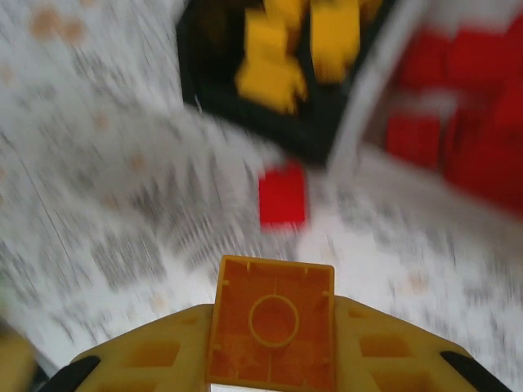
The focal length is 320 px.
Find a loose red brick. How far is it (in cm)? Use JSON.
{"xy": [283, 195], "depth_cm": 21.5}
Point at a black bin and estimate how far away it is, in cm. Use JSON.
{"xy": [315, 139], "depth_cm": 19.5}
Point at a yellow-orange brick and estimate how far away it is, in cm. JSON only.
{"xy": [273, 323], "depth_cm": 7.7}
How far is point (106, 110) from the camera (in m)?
0.295
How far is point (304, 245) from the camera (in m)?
0.239
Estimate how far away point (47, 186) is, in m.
0.303
